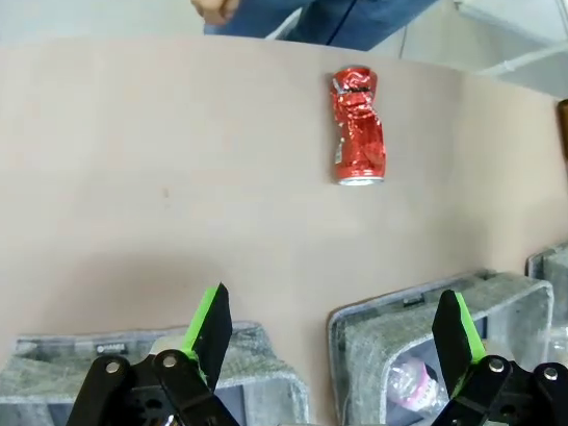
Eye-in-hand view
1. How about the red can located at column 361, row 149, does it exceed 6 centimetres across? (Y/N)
N.
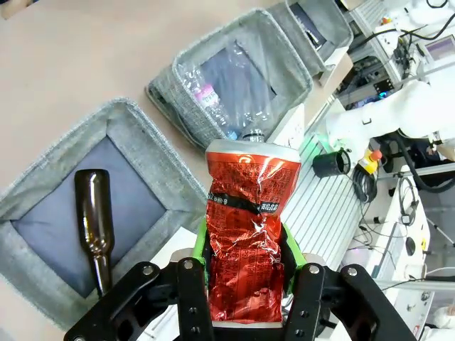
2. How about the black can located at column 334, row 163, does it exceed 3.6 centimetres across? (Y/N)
Y.
